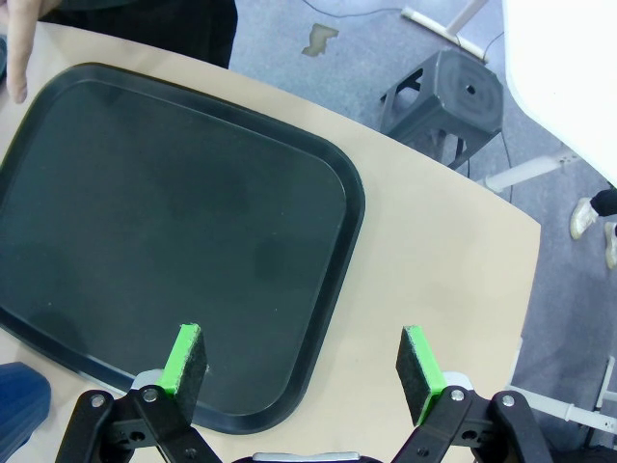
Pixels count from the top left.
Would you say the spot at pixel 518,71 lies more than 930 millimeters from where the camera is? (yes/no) No
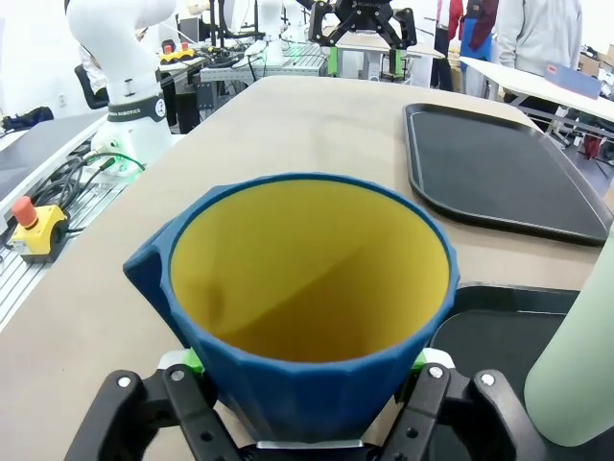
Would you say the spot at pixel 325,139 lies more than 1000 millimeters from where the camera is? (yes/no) No
